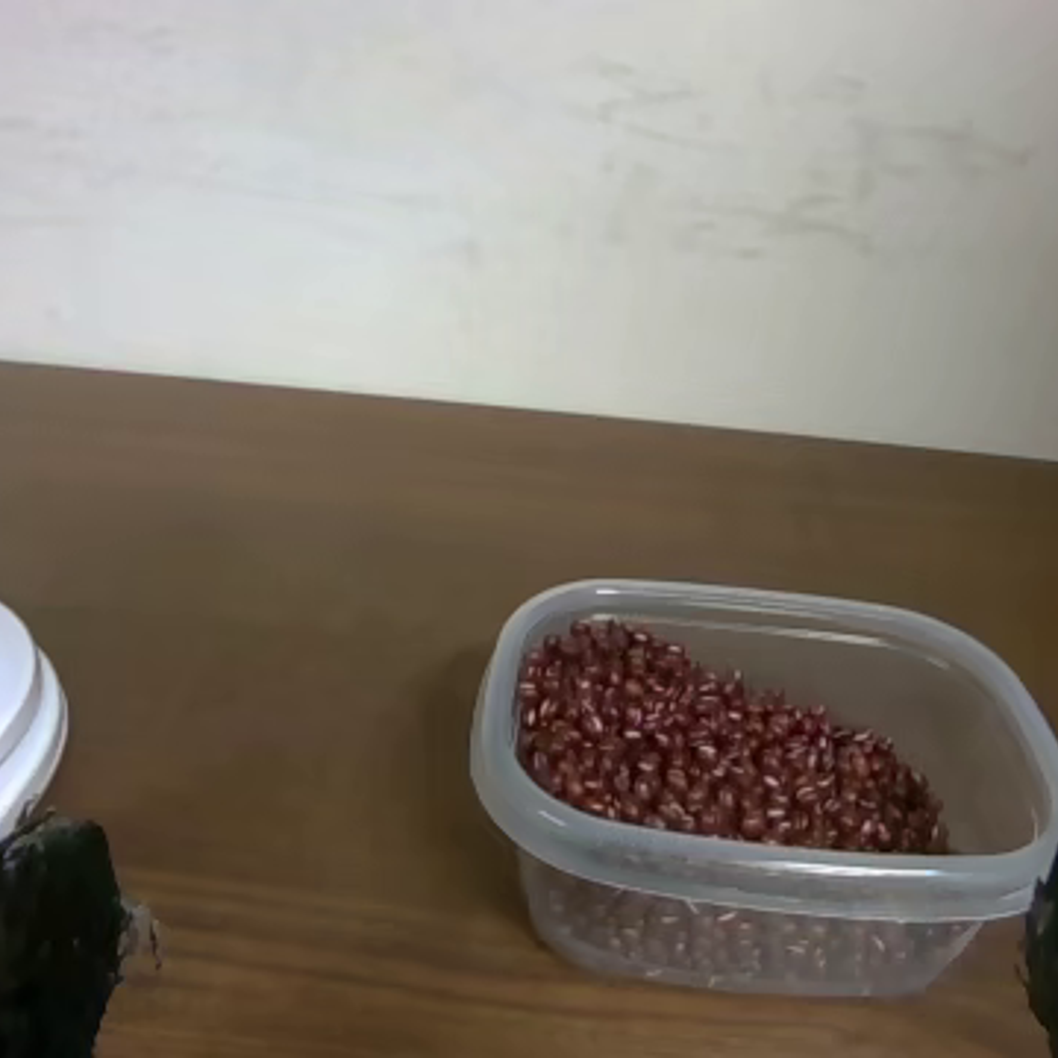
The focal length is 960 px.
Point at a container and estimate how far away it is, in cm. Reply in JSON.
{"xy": [709, 912], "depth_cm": 24.2}
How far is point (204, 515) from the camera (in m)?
0.475
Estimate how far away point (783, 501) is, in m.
0.546
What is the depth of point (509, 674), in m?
0.271
